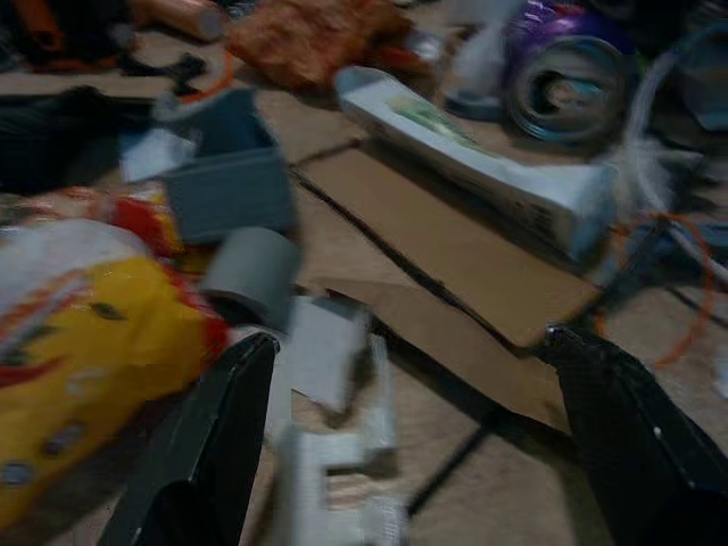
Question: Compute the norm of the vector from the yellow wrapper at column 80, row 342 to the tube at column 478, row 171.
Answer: 5.6 inches

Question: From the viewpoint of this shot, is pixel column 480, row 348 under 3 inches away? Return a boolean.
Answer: false

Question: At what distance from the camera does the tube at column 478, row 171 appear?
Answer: 7.1 inches

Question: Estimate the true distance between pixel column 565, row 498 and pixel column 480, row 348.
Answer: 1.8 inches

